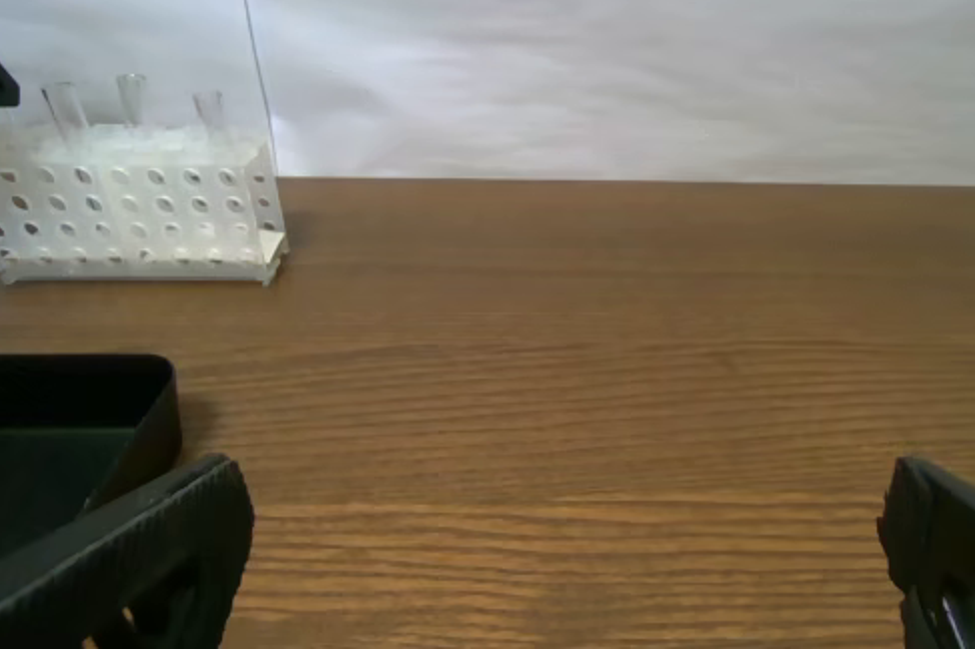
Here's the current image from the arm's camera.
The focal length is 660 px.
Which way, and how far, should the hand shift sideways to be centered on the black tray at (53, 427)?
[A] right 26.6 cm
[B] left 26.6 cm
[B]
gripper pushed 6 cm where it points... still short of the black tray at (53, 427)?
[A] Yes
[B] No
[A]
